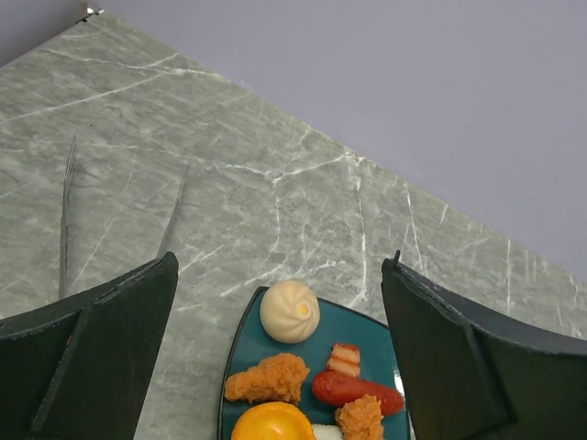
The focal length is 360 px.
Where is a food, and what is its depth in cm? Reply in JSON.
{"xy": [290, 309], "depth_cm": 32.0}
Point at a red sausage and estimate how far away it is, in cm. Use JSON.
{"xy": [335, 389], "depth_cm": 30.5}
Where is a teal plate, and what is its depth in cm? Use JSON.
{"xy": [343, 324], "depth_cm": 37.6}
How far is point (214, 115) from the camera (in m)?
0.494
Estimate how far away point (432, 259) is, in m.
0.532
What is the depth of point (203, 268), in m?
0.360
